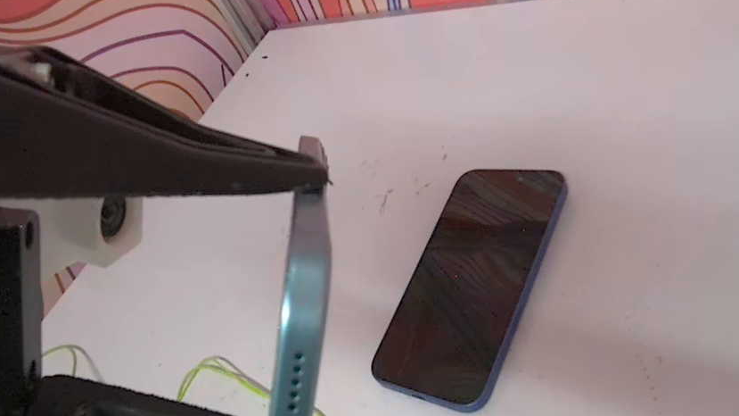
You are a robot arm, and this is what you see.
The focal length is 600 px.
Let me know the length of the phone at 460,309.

~151 mm.

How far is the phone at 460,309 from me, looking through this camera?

~339 mm.

